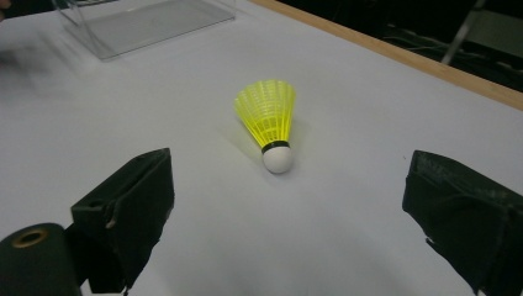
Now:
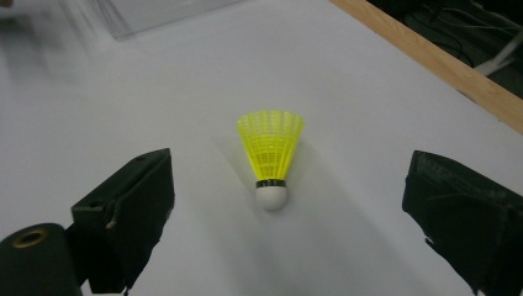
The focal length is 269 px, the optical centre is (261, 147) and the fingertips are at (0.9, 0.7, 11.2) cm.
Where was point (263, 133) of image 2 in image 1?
[262, 101]
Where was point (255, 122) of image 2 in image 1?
[253, 93]
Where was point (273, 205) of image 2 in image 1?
[282, 164]
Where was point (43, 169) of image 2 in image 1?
[43, 172]
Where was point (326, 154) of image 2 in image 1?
[319, 125]
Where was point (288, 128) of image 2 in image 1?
[283, 95]
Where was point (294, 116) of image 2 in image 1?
[286, 85]
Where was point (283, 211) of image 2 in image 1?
[290, 174]
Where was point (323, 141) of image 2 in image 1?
[314, 115]
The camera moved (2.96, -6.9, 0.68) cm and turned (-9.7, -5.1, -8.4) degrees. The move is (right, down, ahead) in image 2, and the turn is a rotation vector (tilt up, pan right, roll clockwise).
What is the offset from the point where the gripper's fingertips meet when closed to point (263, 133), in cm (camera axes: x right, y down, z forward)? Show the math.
Same point in image 1: (262, 101)
Lens distortion: small
With the camera's turn undone = (262, 101) rotated by (9.7, 5.1, 8.4) degrees = (297, 54)
Disparity in y = 54 - 133 = -79 px
Pixels from centre = 54 - 147 = -93 px
Depth = (focal length * move down - pixels from centre * move ahead) / disparity = (269 * (-6.9) - (-93) * 0.68) / (-79) = (-1856.1 - (-63.24)) / (-79) = -1792.86 / (-79) = 22.7 cm
Right of the camera = (x - centre x) * depth / focal length = (263 - 261) * 22.7 / 269 = 0.2 cm
Down from the camera = (y - centre y) * depth / focal length = (133 - 147) * 22.7 / 269 = -1.2 cm
From the fingertips = (right, down, depth) - fingertips = (0.2, -1.2, 22.7) - (0.9, 0.7, 11.2) = (-0.7, -1.9, 11.5) cm
Between the fingers? no
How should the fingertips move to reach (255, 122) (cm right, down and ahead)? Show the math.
Same point in image 1: (253, 93)
Lens distortion: small
With the camera's turn undone = (253, 93) rotated by (9.7, 5.1, 8.4) degrees = (289, 45)
Disparity in y = 45 - 122 = -77 px
Pixels from centre = 45 - 147 = -102 px
Depth = (focal length * move down - pixels from centre * move ahead) / disparity = (269 * (-6.9) - (-102) * 0.68) / (-77) = (-1856.1 - (-69.36)) / (-77) = -1786.74 / (-77) = 23.2 cm
Right of the camera = (x - centre x) * depth / focal length = (255 - 261) * 23.2 / 269 = -0.5 cm
Down from the camera = (y - centre y) * depth / focal length = (122 - 147) * 23.2 / 269 = -2.2 cm
From the fingertips = (right, down, depth) - fingertips = (-0.5, -2.2, 23.2) - (0.9, 0.7, 11.2) = (-1.4, -2.9, 12.0) cm
Between the fingers? no
